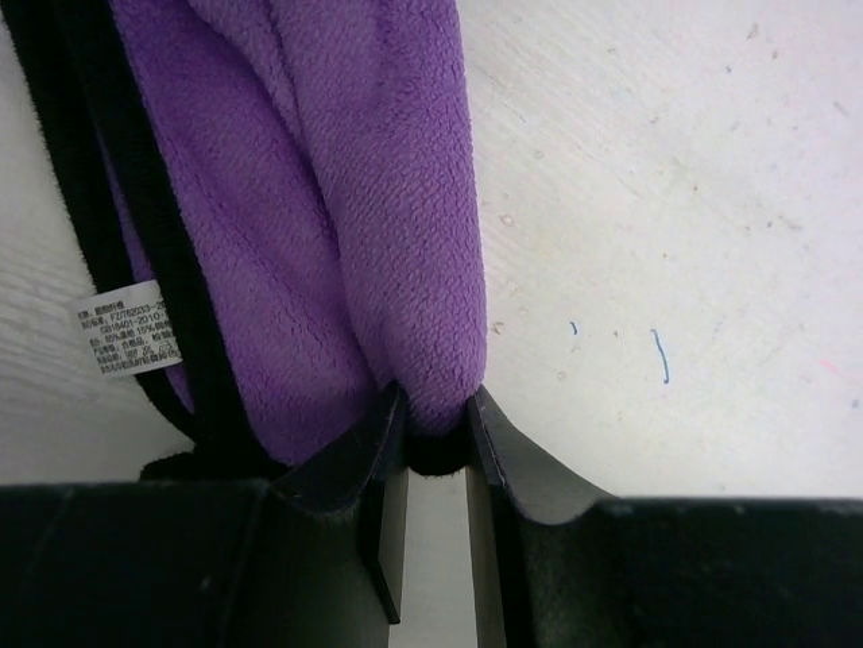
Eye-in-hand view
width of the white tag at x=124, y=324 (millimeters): 21
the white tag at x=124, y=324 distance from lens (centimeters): 14
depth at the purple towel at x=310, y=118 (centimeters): 13
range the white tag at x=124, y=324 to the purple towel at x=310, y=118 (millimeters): 71
